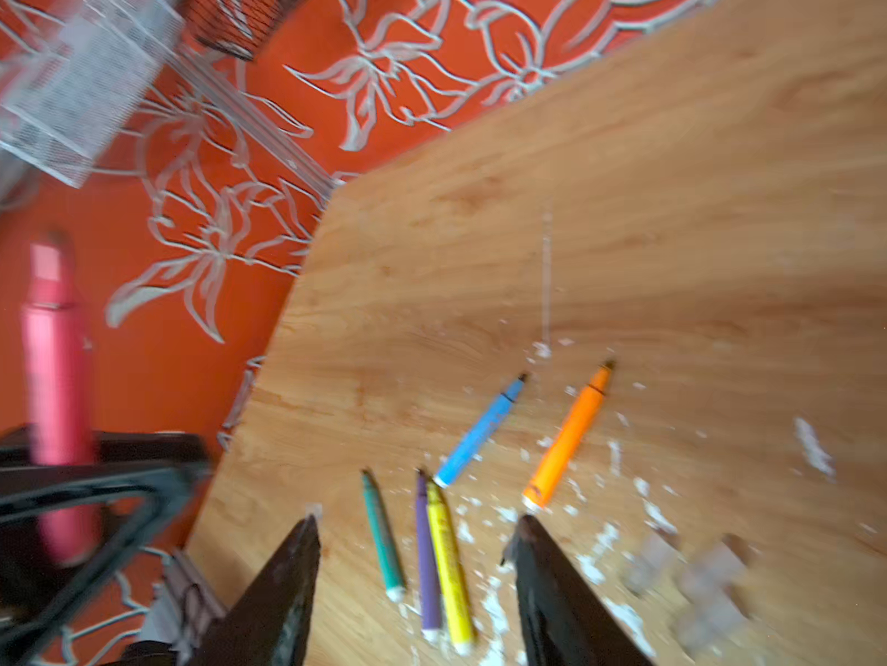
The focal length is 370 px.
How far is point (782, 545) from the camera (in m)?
0.202
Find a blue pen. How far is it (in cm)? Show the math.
Pixel: (493, 417)
Edge pixels: (438, 485), (526, 374)
Apparent size = sqrt((526 - 438)**2 + (485 - 374)**2) = 142 px
Real size ~ 12.5 cm
Depth = focal length * real size / apparent size = 370 * 12.5 / 142 = 32.6 cm
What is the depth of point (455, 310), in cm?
43.6
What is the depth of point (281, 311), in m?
0.801
